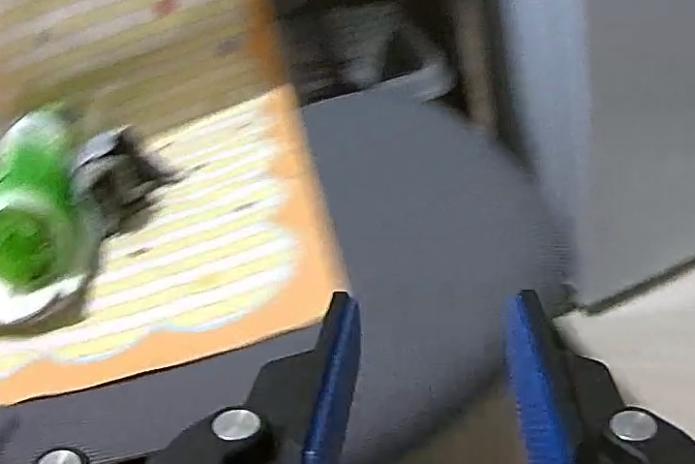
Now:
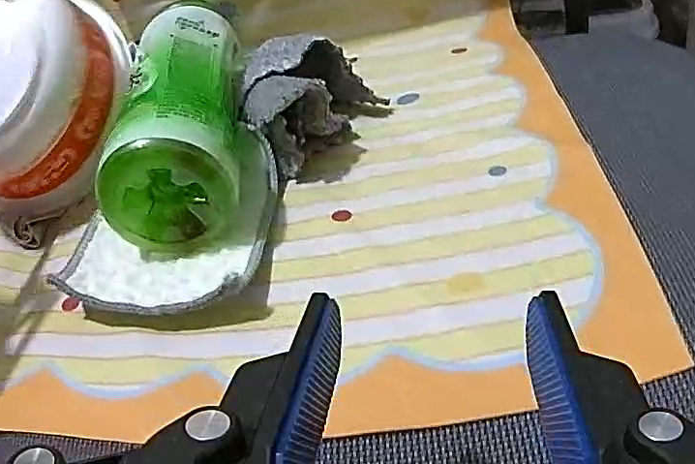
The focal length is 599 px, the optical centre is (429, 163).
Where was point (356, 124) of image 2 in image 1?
[160, 191]
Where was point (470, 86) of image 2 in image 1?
[242, 151]
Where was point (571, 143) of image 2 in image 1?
[303, 178]
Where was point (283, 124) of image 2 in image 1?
[99, 193]
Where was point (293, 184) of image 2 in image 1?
[114, 236]
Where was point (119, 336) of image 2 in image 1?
out of view
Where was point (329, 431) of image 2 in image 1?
[116, 377]
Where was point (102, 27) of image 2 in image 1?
out of view
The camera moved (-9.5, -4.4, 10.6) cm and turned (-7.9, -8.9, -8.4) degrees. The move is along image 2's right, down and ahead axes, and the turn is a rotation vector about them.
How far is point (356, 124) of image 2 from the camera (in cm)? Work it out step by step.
Match in image 1: (160, 191)
Lens distortion: too large to triangulate
Depth: about 36.2 cm
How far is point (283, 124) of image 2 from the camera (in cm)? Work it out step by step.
Match in image 1: (99, 193)
Lens distortion: too large to triangulate
Depth: about 30.7 cm
